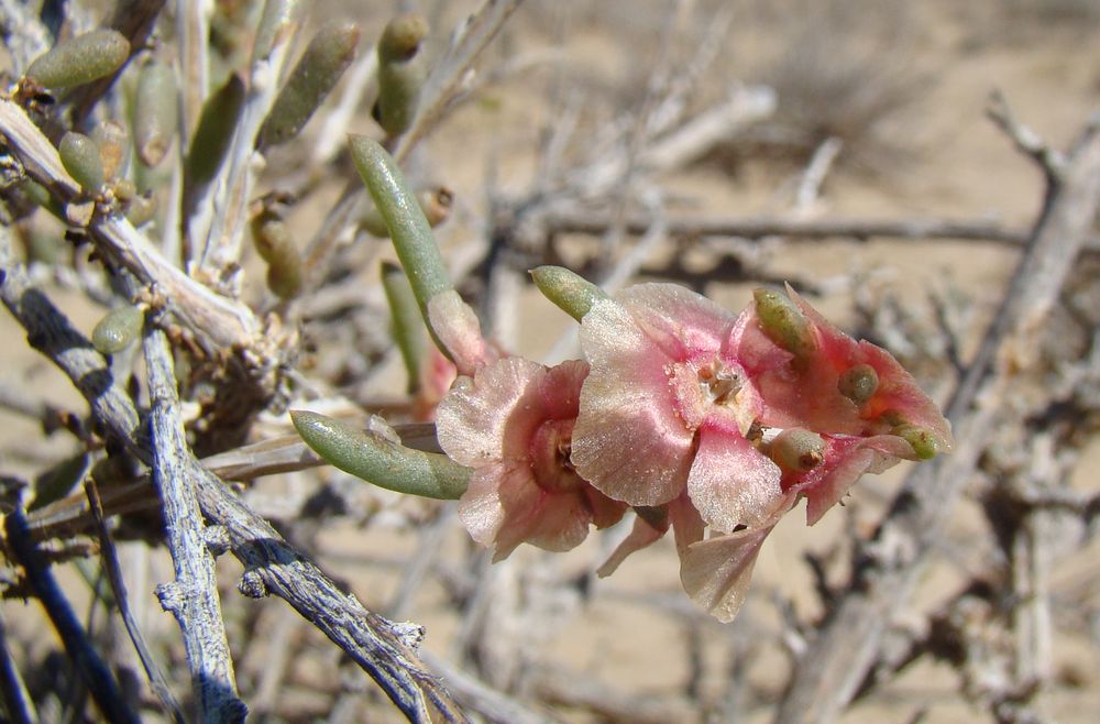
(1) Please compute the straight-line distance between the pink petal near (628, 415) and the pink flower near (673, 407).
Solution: approximately 0.3 cm
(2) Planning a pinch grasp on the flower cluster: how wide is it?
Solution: approximately 1.6 cm
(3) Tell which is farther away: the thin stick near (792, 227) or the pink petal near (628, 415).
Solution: the thin stick
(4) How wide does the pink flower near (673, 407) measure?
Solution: approximately 1.1 cm
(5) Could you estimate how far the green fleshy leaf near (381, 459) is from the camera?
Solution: approximately 6.9 cm
